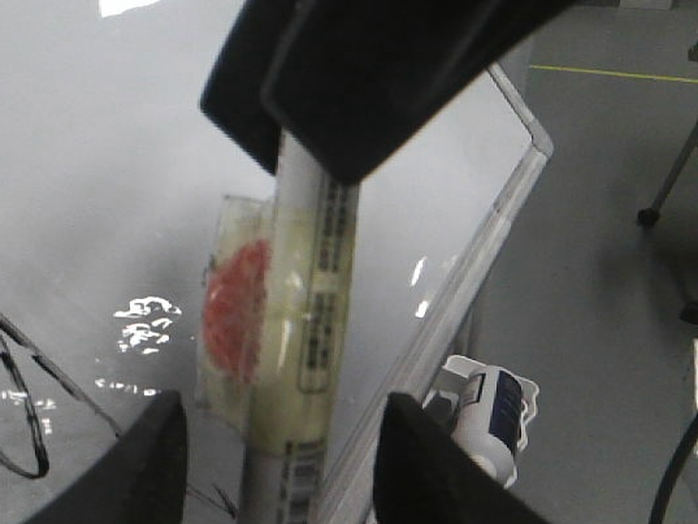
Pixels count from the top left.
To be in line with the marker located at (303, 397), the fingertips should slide 0.4 cm to the right.
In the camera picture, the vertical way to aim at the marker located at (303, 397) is up.
